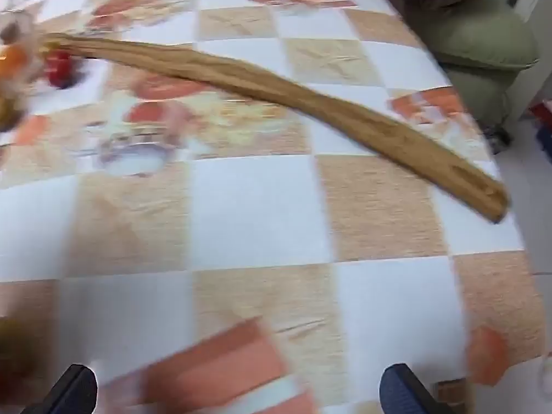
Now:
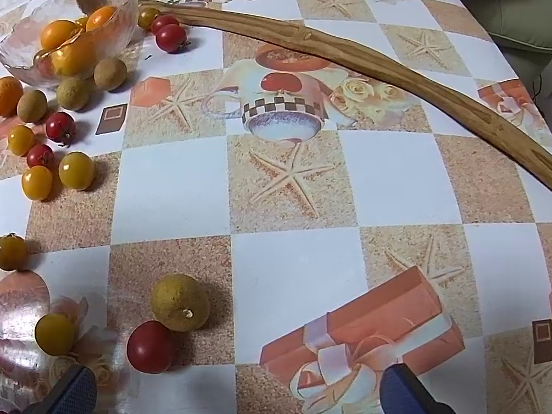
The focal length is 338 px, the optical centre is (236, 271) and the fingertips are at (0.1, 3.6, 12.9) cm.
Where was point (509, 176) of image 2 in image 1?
[416, 199]
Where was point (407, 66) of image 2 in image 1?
[293, 81]
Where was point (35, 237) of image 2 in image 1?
out of view
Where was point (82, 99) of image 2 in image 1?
out of view
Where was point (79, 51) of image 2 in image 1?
out of view
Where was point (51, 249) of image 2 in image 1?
out of view
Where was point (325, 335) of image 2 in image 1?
[137, 390]
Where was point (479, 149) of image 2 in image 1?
[376, 169]
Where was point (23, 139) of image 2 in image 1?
out of view
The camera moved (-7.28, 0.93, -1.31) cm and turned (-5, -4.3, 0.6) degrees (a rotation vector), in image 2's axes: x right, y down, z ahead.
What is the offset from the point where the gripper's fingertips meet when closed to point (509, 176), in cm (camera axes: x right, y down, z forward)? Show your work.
Same point in image 1: (416, 199)
Lens distortion: too large to triangulate
Estimated depth: about 16.4 cm
Right of the camera: about 18.2 cm
Down from the camera: about -6.3 cm
Offset = (right, down, depth) - fingertips = (18.2, -6.3, 16.4) - (0.1, 3.6, 12.9) = (18.1, -9.9, 3.5) cm
Would closing now pinch that exact spot? no
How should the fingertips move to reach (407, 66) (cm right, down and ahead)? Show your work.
Same point in image 1: (293, 81)
Lens distortion: too large to triangulate
Estimated depth: about 19.5 cm
Right of the camera: about 12.7 cm
Down from the camera: about -15.3 cm
Offset = (right, down, depth) - fingertips = (12.7, -15.3, 19.5) - (0.1, 3.6, 12.9) = (12.6, -18.9, 6.6) cm
Would closing now pinch that exact spot? no
